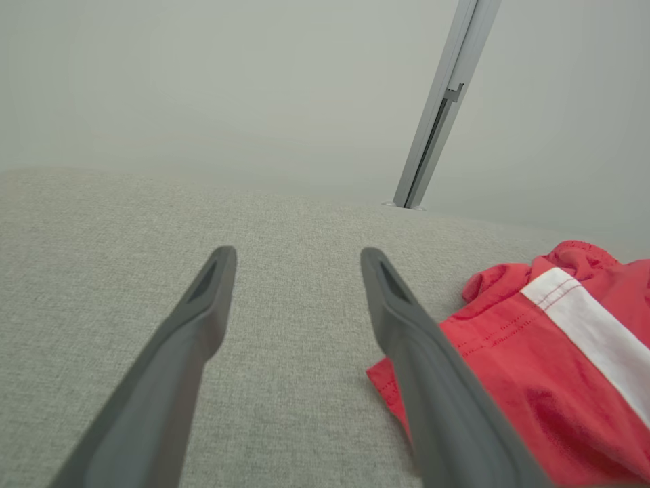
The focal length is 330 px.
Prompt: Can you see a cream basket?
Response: No.

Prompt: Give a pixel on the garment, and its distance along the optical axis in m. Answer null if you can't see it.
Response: (575, 366), 0.19 metres

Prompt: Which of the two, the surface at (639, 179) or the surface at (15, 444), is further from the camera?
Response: surface at (639, 179)

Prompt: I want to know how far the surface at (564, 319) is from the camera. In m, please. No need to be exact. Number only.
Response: 0.20

